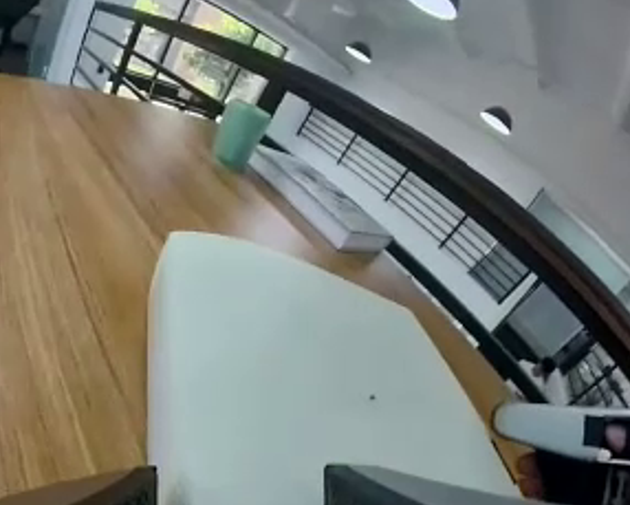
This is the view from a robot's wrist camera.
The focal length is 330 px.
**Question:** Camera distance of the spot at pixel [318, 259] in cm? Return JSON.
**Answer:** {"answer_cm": 44.5}

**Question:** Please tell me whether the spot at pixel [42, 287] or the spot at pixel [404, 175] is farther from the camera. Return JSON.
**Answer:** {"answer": "spot at pixel [404, 175]"}

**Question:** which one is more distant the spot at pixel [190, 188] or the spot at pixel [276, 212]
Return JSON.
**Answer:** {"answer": "spot at pixel [276, 212]"}

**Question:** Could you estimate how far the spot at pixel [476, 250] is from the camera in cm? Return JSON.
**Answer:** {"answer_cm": 629.6}

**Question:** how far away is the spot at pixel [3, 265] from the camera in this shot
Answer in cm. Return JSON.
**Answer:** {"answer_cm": 15.8}

